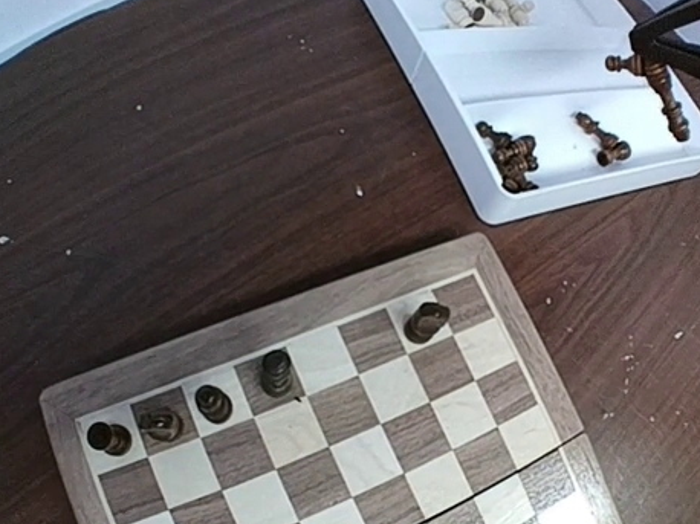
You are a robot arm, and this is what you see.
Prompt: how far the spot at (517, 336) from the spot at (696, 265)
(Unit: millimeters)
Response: roughly 220 mm

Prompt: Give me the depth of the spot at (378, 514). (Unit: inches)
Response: roughly 10 in

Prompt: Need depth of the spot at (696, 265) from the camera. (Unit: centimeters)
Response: roughly 38 cm

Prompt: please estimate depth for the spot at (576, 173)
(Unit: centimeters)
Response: roughly 39 cm

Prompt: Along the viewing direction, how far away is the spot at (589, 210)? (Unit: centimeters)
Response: roughly 38 cm

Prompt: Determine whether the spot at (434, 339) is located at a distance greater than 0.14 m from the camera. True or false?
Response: true

